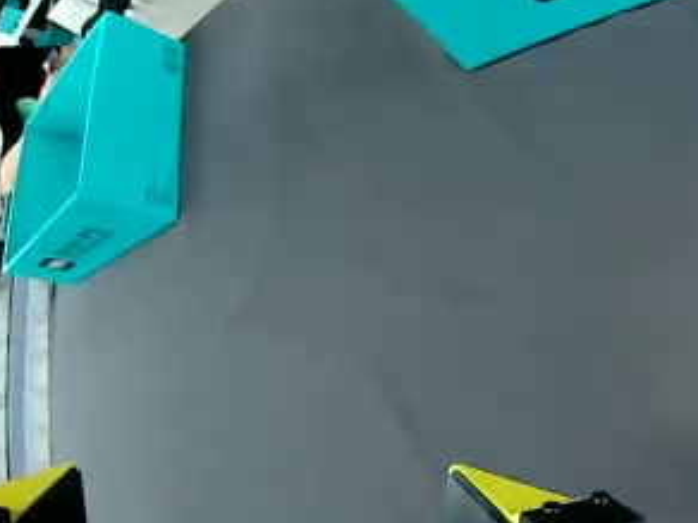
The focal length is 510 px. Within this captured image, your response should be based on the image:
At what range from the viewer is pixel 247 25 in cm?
58.9

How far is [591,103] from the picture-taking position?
0.306m

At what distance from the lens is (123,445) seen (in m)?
0.608

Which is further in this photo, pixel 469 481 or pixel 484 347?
pixel 484 347

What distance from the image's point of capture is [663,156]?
0.271 metres

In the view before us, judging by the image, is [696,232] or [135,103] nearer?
[696,232]

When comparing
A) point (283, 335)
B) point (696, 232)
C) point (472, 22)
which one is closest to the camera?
point (696, 232)

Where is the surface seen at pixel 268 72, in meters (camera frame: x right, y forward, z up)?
(-0.085, 0.539, 0.216)

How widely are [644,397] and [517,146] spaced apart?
188mm

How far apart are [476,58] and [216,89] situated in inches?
14.60

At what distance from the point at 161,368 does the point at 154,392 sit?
0.035 metres

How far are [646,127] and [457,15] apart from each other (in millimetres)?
145

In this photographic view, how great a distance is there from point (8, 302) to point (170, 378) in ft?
3.187

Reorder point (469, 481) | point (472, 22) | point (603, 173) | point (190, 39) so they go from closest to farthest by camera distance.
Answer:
point (469, 481), point (603, 173), point (472, 22), point (190, 39)

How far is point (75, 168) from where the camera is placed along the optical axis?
33.63 inches

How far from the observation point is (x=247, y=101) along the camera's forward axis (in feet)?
1.814

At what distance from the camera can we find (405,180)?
39.6 cm

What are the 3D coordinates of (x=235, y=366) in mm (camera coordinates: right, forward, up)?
(-112, 484, -105)

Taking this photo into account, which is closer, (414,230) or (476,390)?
(476,390)

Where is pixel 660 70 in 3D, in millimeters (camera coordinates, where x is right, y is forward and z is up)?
(215, 274, 129)

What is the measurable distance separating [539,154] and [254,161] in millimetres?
305

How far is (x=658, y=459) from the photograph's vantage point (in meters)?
0.241

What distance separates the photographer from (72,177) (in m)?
0.847
